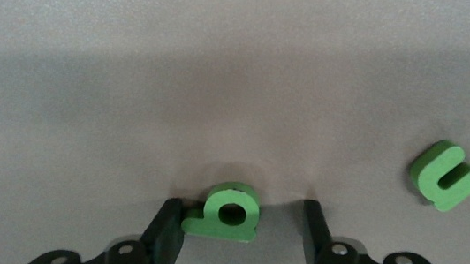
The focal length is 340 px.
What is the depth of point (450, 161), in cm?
13.9
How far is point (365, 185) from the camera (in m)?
0.149
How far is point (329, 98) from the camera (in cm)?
14.0
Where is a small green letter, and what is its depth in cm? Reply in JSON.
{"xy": [441, 176], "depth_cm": 14.0}
